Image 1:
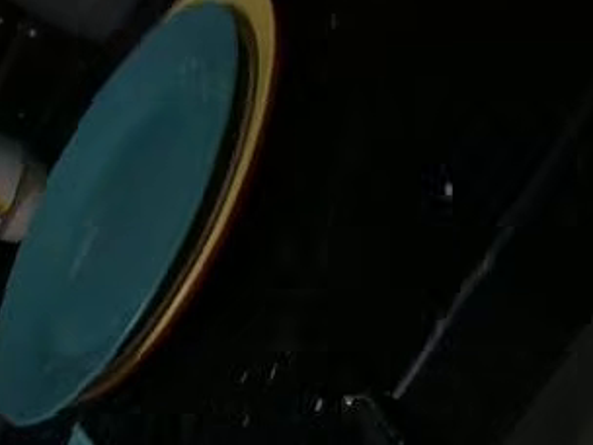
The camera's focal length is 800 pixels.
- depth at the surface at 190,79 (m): 0.38
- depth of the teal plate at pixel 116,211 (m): 0.40
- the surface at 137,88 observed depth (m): 0.42
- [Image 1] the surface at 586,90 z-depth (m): 0.20
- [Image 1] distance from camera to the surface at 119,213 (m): 0.39
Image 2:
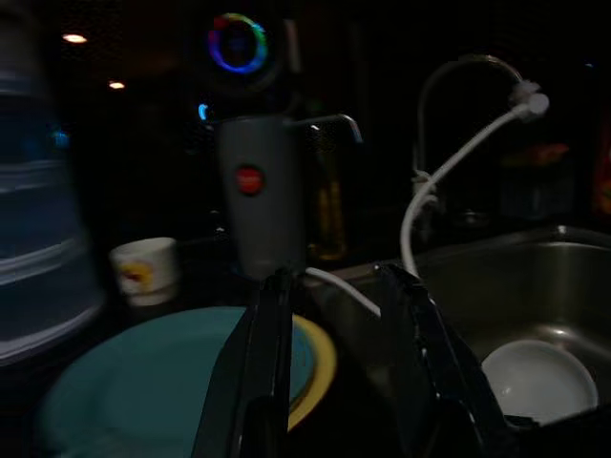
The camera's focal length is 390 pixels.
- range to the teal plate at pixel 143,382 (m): 0.33
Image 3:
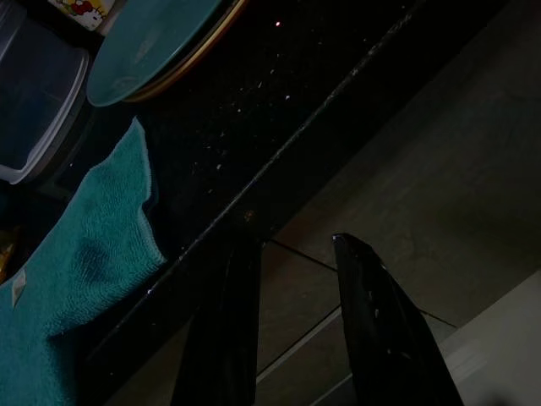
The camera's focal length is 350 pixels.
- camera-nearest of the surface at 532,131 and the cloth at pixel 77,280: cloth at pixel 77,280
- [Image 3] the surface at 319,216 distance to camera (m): 0.24
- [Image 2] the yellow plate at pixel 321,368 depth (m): 0.31
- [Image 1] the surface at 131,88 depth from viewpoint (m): 0.43
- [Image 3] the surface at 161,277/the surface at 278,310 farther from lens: surface at 278,310
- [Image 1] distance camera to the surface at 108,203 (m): 0.41
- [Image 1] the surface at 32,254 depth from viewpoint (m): 0.44
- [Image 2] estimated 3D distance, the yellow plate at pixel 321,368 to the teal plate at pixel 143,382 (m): 0.15
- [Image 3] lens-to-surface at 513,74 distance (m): 0.22
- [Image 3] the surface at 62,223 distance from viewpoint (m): 0.27
